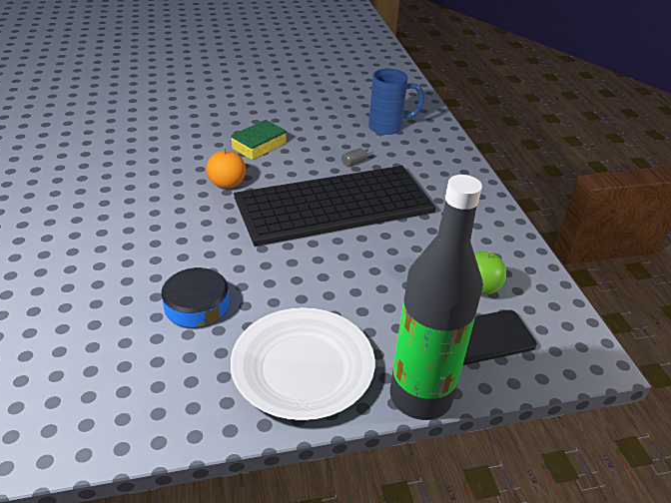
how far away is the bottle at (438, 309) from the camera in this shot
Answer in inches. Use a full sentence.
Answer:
Measured from the camera, the bottle at (438, 309) is 24.5 inches away.
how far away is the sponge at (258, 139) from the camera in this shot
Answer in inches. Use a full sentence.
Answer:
Measured from the camera, the sponge at (258, 139) is 45.0 inches away.
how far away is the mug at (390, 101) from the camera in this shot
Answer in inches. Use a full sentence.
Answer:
Measured from the camera, the mug at (390, 101) is 46.7 inches away.
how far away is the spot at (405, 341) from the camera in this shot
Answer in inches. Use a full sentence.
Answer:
Measured from the camera, the spot at (405, 341) is 26.7 inches away.
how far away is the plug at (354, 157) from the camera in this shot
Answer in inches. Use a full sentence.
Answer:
Measured from the camera, the plug at (354, 157) is 44.5 inches away.
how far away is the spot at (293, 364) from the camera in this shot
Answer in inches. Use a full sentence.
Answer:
Measured from the camera, the spot at (293, 364) is 30.9 inches away.
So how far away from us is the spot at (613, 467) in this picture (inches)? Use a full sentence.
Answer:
The distance from the camera to the spot at (613, 467) comes out to 65.2 inches.
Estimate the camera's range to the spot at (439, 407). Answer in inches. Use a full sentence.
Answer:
The estimated depth of the spot at (439, 407) from the camera is 28.6 inches.
